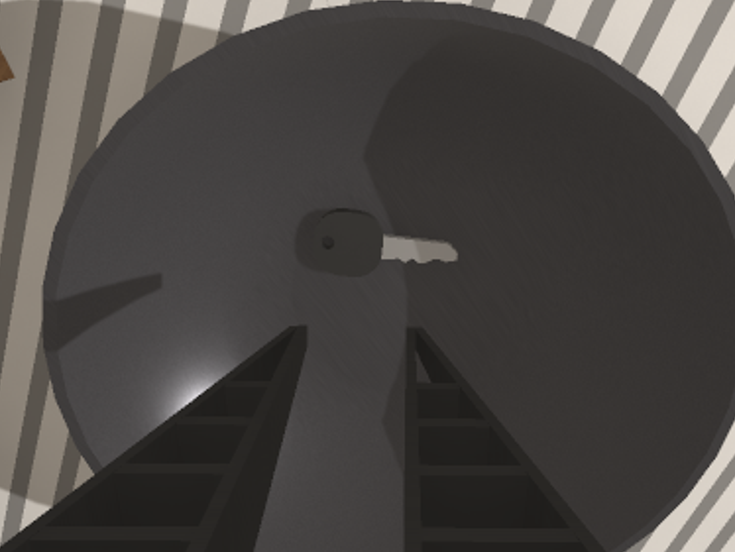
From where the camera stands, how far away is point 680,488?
151 mm

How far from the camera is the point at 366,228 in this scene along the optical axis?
16.7cm

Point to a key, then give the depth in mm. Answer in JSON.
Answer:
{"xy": [368, 244], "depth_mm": 169}

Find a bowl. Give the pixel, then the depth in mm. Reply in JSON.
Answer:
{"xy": [529, 307], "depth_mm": 178}

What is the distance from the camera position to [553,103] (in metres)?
0.130

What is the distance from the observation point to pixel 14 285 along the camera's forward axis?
7.45 inches
